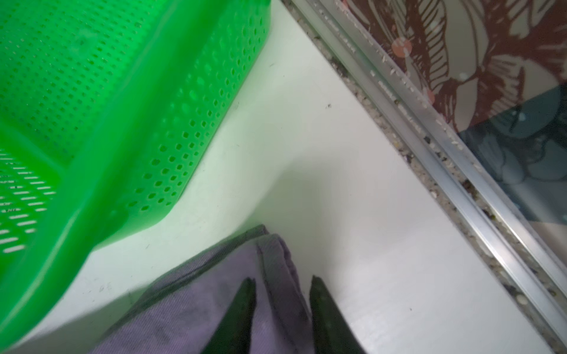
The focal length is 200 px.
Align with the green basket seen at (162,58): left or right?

Left!

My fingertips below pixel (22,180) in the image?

Yes

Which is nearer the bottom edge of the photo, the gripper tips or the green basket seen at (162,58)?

The gripper tips

